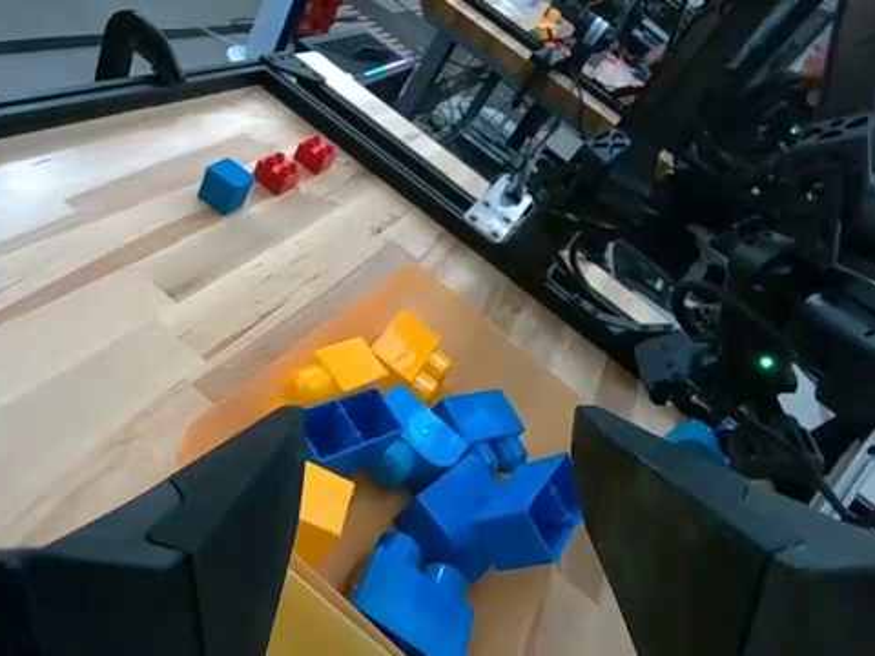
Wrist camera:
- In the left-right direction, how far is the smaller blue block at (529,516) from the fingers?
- Right 6.0 centimetres
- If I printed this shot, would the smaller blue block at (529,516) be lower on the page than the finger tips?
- Yes
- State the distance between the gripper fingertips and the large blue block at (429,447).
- 27.7 centimetres
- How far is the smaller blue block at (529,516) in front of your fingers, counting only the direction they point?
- 15.5 centimetres
